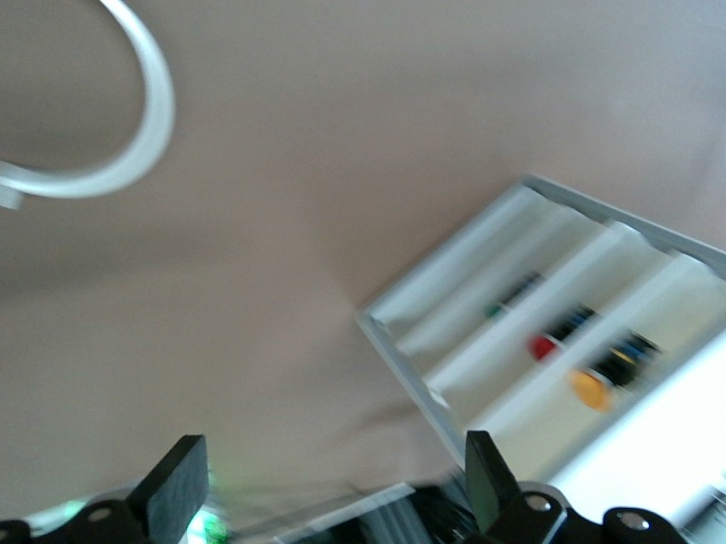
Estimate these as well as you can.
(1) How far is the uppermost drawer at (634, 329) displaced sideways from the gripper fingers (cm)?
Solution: About 25.8 centimeters right, I think.
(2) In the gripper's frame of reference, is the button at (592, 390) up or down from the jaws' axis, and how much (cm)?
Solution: It's 5.9 centimeters down.
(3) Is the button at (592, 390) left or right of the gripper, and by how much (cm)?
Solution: Should be 21.2 centimeters right.
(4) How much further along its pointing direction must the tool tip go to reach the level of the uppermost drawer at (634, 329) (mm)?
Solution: Close to 240 millimeters.
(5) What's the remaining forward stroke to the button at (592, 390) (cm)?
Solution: 22.2 centimeters forward.
